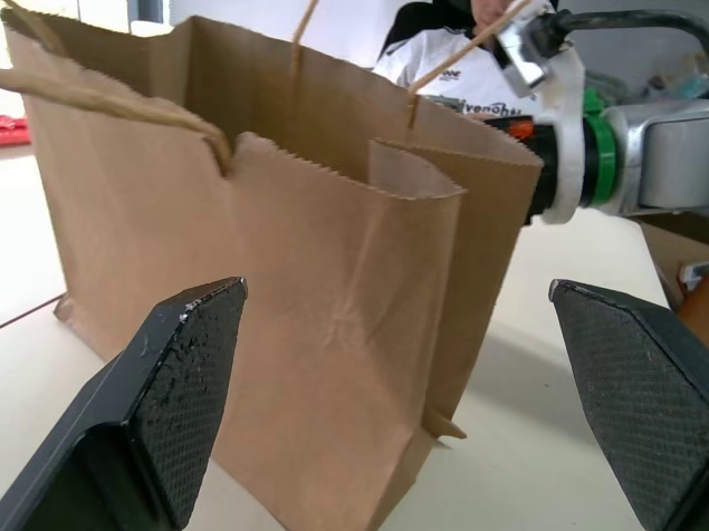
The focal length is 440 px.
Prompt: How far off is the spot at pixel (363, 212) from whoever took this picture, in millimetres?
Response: About 110mm.

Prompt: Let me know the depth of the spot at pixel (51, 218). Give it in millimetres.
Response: About 217mm.

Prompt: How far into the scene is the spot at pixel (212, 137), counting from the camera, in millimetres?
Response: About 124mm.

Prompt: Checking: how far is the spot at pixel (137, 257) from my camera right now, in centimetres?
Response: About 18.0cm.

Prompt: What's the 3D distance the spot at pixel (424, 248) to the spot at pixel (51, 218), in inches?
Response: About 7.8in.

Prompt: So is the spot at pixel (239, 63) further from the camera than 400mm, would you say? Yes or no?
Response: No.

